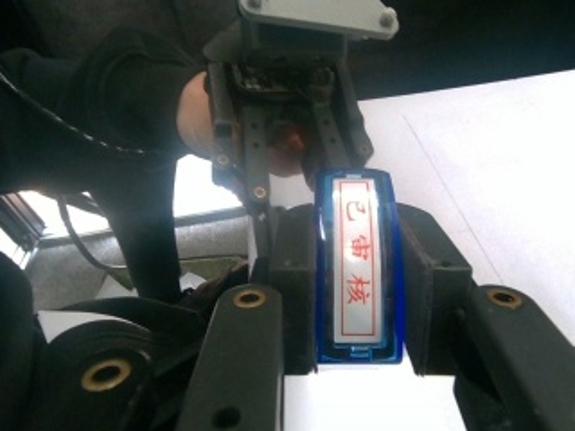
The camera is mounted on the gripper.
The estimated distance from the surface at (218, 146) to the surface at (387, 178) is 0.101 m.
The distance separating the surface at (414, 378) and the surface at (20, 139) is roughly 0.353 m.
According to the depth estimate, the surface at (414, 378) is 0.256 m from the camera.
